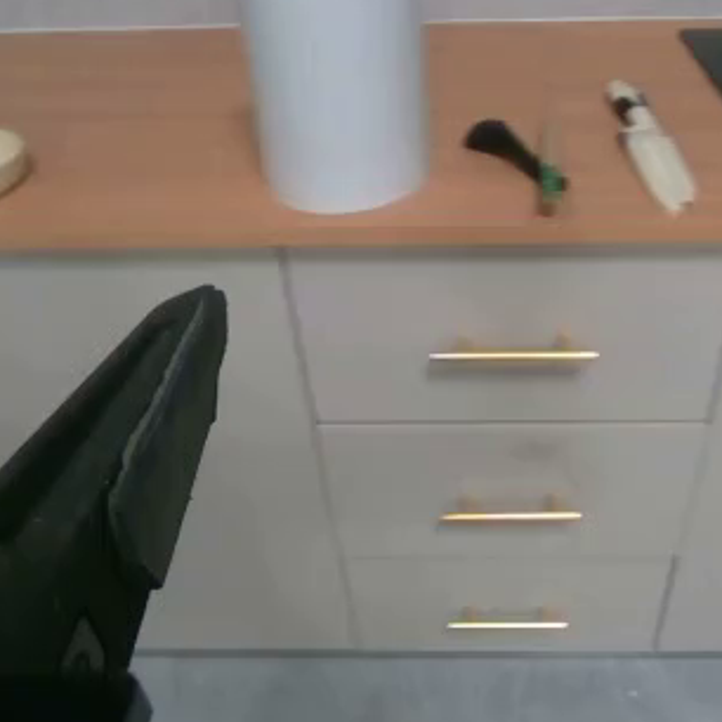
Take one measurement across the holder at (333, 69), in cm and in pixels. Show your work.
Physical size ≈ 12.8 cm
Edge pixels: (250, 79), (424, 60)
Apparent size = √((424 − 250)² + (79 − 60)²) = 175 px
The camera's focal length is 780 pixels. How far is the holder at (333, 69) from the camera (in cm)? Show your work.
Depth = focal length × physical size / apparent size = 780 × 12.8 / 175 = 57.1 cm
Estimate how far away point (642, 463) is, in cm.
77.4
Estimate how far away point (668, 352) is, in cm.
68.3
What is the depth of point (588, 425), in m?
0.738
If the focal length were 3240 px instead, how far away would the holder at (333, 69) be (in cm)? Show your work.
Depth = focal length × physical size / apparent size = 3240 × 12.8 / 175 = 237.0 cm
